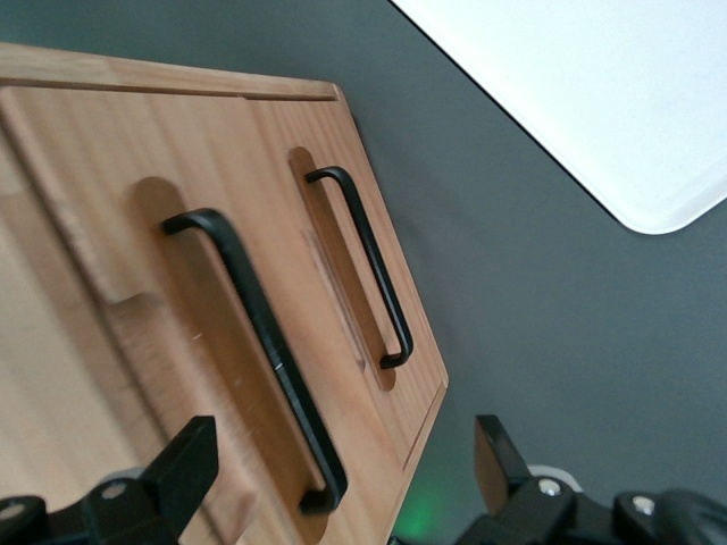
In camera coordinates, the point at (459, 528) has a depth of 0.570 metres.
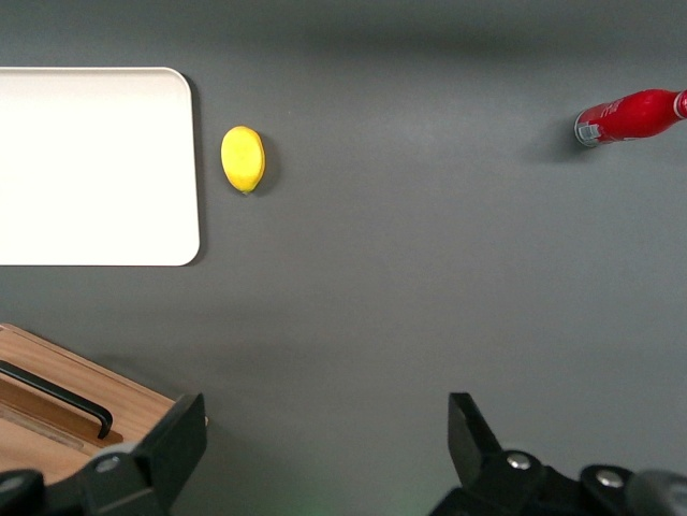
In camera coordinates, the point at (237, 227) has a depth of 0.596 metres.
